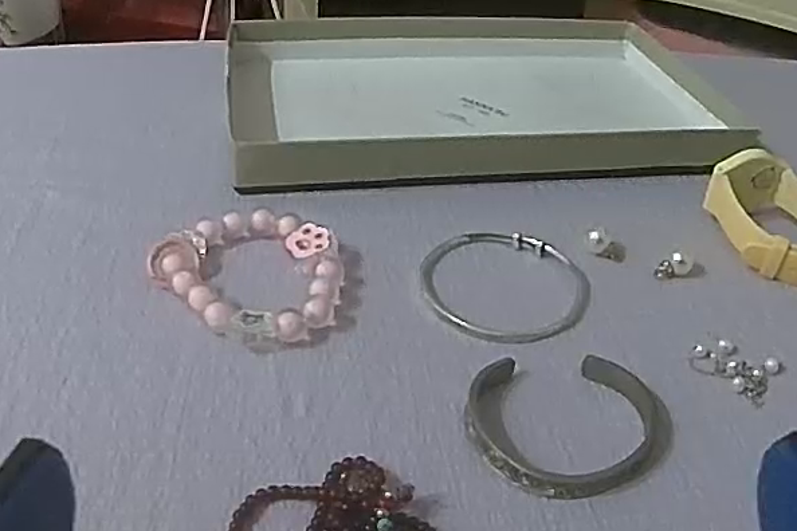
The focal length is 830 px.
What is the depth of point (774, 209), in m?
0.422
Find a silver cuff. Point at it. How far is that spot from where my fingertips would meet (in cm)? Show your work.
Where the fingertips would meet: pixel (419, 433), depth: about 13.1 cm
Silver cuff: pixel (517, 242), depth: about 37.6 cm
Ahead = object depth - fingertip depth = 37.6 - 13.1 = 24.5 cm
Right of the fingertips: about 4.4 cm
Down from the fingertips: about -2.4 cm
Distance = sqrt(ahead^2 + right^2 + down^2) = sqrt(24.5^2 + 4.4^2 + (-2.4)^2) = 25.0 cm
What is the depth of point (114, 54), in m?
0.553
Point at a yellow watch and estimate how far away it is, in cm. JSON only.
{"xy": [748, 181], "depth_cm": 39.6}
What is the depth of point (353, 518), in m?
0.237
